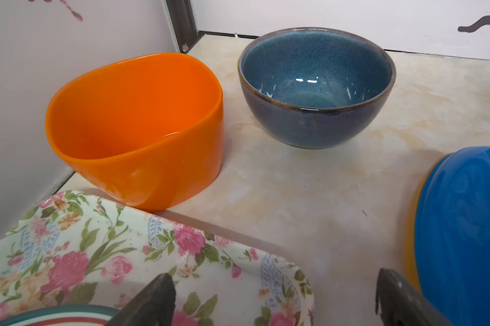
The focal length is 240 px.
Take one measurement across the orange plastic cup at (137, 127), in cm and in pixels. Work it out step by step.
True size ≈ 12.2 cm
Edge pixels: (122, 61), (157, 209)
Size in pixels = √((157 - 122)² + (209 - 61)²) = 152 px
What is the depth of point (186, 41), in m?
0.442
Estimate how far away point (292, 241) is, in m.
0.178
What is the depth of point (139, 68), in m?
0.209
